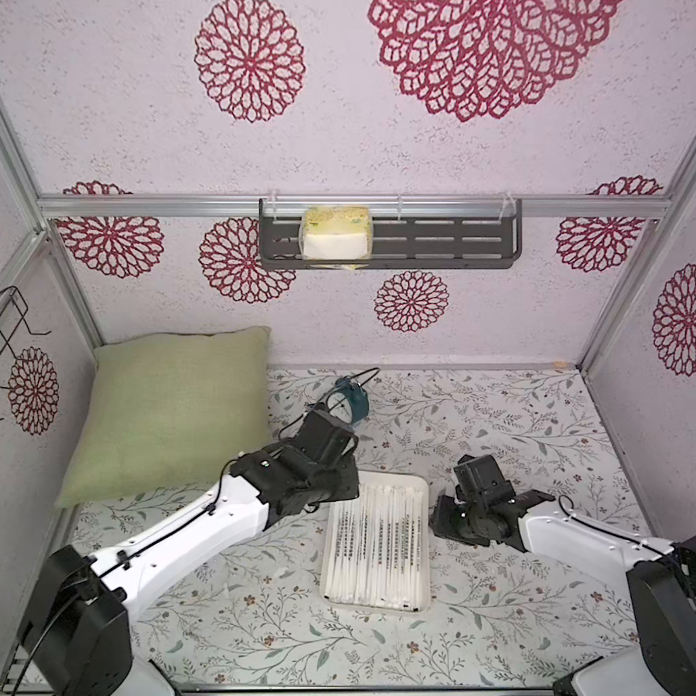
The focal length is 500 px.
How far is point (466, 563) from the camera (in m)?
0.926
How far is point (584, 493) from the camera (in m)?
1.019
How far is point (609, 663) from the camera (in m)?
0.591
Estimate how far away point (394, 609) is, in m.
0.865
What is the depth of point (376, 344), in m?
1.241
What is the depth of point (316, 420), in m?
0.624
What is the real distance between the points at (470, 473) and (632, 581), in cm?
29.4
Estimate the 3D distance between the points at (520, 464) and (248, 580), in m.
0.606
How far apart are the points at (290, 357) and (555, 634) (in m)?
0.819
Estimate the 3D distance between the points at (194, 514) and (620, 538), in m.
0.446
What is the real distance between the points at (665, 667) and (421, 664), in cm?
41.6
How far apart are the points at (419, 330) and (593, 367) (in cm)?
44.8
